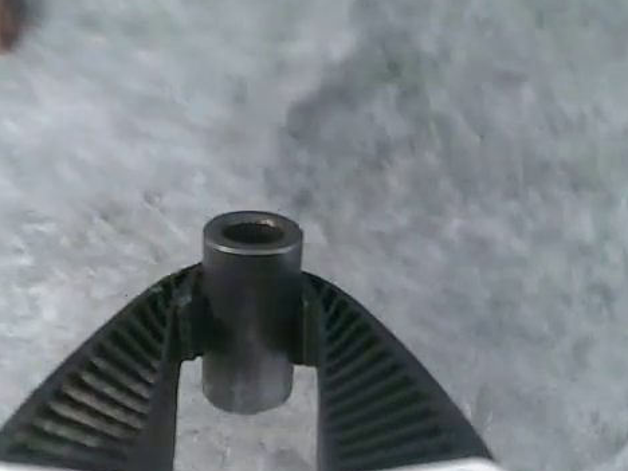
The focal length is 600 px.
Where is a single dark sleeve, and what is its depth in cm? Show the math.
Location: (251, 303)
Edge pixels: (251, 211), (251, 413)
Apparent size = 413 - 211 = 202 px
True size ≈ 3.9 cm
Depth = focal length · true size / apparent size = 600 · 3.9 / 202 = 11.6 cm
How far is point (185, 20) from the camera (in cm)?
14.3
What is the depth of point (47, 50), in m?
0.145
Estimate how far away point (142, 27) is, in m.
0.144
